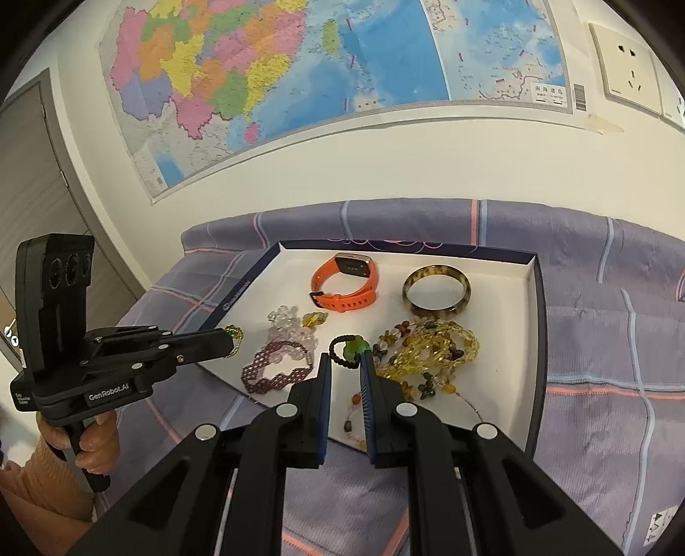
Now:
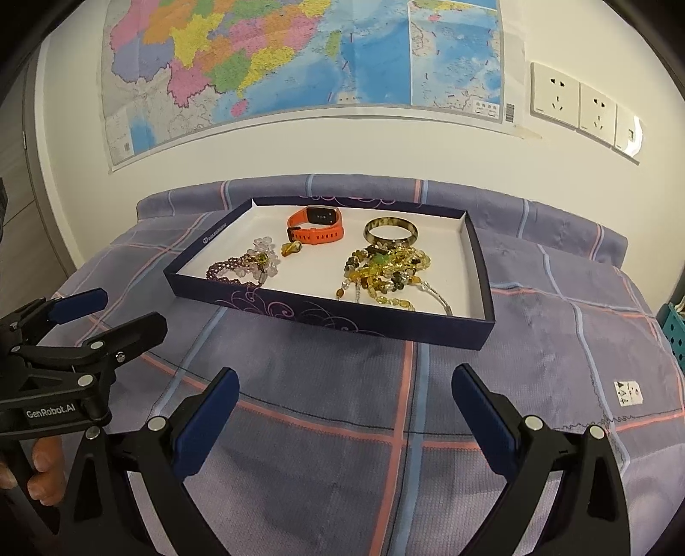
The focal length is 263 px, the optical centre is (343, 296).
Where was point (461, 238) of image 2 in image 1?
[528, 292]
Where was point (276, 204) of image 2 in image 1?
[306, 247]
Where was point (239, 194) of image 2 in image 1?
[273, 228]
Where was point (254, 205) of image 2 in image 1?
[282, 250]
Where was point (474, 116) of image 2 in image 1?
[535, 106]
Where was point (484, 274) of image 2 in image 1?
[542, 390]
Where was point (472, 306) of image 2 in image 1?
[519, 424]
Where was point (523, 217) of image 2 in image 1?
[607, 244]
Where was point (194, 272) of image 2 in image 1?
hidden
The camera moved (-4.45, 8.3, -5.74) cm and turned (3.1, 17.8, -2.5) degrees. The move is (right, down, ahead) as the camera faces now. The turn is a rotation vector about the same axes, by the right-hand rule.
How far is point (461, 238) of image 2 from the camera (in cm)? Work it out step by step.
Same point in image 1: (528, 292)
Lens distortion: too large to triangulate
Depth ≈ 28.7 cm
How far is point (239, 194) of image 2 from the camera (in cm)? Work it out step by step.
Same point in image 1: (273, 228)
Lens distortion: too large to triangulate
Depth ≈ 41.3 cm
